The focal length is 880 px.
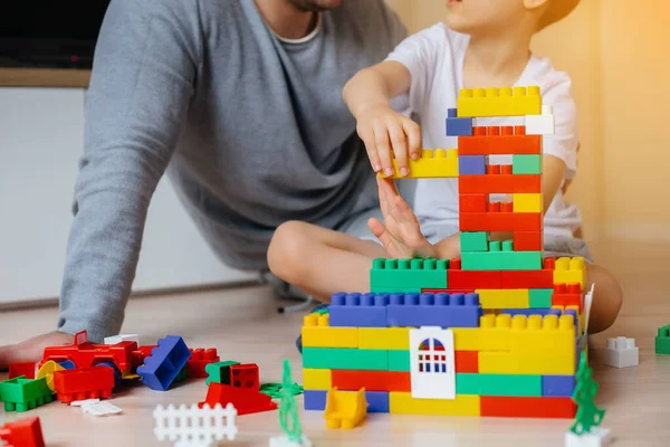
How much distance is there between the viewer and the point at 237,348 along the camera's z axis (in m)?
1.26

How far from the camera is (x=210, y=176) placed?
160 centimetres

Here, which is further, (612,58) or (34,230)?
(612,58)

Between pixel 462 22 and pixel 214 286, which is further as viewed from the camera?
pixel 214 286

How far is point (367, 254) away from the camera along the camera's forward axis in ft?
4.26

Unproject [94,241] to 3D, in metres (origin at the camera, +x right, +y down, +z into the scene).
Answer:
(-0.33, 0.03, 1.21)

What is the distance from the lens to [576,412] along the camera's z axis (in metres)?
0.79

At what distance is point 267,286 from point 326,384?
125 cm

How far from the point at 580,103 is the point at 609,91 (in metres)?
0.10

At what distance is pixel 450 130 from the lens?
90 cm

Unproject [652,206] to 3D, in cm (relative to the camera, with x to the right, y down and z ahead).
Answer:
(100, -5, 277)

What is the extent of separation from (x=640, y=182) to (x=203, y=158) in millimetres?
1711

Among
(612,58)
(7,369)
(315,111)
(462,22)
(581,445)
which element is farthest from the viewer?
(612,58)

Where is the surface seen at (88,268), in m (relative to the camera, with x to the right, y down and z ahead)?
(-0.33, 0.06, 1.19)

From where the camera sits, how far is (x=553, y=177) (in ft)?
3.99

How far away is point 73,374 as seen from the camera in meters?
0.95

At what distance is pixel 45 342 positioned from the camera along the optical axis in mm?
1116

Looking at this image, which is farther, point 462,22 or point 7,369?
point 462,22

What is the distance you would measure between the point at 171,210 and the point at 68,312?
949 mm

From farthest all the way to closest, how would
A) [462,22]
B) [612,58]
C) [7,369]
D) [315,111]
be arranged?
[612,58]
[315,111]
[462,22]
[7,369]

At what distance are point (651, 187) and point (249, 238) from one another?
157 cm

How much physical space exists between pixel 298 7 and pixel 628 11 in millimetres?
1640

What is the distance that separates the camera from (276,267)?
51.1 inches
